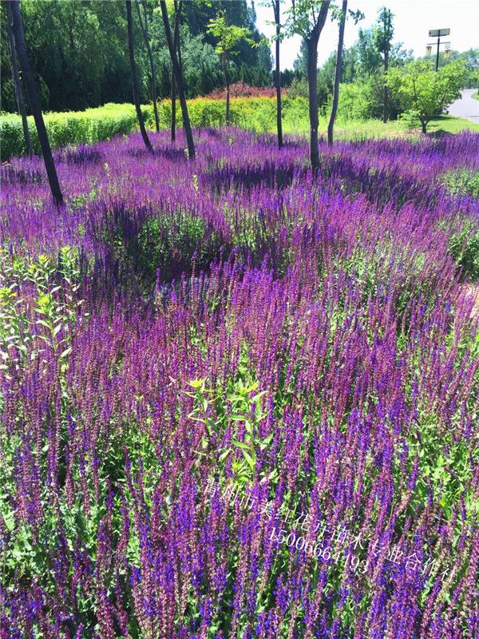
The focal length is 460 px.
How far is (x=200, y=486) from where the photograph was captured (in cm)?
205

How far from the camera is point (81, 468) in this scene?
196 centimetres

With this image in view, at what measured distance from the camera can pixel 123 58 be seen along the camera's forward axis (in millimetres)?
35000

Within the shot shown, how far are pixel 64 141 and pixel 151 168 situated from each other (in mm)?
10344

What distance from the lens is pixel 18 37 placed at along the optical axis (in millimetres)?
5457

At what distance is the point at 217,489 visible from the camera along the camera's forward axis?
70.9 inches

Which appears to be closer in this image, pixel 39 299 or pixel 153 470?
pixel 153 470

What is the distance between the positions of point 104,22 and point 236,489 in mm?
40587

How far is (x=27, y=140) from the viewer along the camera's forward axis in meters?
10.9

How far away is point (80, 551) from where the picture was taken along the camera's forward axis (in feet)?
5.54

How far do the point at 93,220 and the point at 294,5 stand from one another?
560cm

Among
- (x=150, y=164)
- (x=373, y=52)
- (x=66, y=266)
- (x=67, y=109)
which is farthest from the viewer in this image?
(x=373, y=52)

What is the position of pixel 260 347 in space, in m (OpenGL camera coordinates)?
(0.13, -0.18, -2.88)

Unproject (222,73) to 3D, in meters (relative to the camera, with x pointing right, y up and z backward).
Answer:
(-1.51, 21.65, -41.00)

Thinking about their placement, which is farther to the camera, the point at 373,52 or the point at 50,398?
the point at 373,52

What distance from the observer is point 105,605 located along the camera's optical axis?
4.62ft

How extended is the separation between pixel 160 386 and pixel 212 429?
1.59ft

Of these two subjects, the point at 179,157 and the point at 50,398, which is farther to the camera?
the point at 179,157

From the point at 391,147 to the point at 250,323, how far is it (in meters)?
10.9

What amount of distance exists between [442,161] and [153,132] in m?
12.9

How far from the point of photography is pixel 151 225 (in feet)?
18.8

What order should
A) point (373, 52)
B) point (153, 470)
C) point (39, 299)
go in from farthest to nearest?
1. point (373, 52)
2. point (39, 299)
3. point (153, 470)

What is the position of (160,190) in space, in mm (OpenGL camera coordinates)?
(-1190, 1951, -7035)
